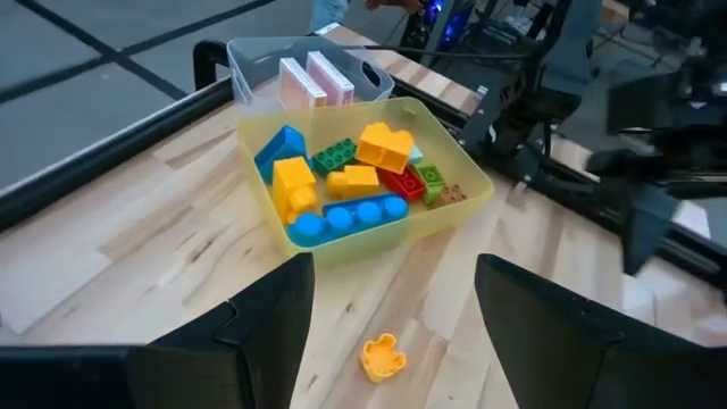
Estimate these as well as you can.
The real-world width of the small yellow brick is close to 4 cm.
